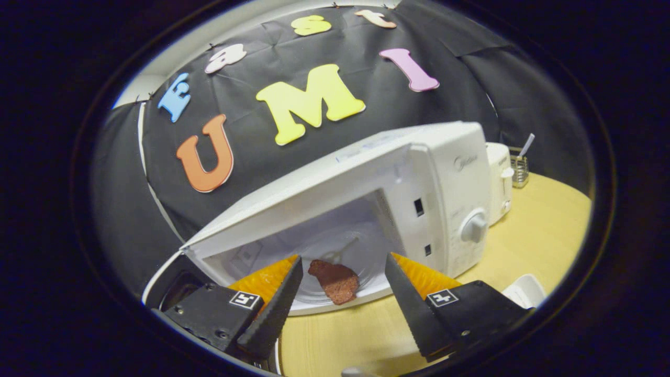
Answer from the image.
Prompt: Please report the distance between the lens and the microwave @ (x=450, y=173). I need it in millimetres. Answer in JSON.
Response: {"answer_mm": 120}

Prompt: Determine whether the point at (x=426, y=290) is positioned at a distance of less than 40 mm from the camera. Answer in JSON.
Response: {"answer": false}

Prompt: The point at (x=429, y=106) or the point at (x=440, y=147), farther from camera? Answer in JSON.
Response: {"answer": "point at (x=429, y=106)"}

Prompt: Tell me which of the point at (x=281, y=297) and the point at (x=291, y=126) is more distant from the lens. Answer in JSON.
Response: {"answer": "point at (x=291, y=126)"}

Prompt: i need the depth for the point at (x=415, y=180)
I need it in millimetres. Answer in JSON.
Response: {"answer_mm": 151}

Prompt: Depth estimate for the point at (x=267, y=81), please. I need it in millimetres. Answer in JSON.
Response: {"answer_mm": 490}

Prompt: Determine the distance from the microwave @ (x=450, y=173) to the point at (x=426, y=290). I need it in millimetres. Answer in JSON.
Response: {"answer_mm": 107}

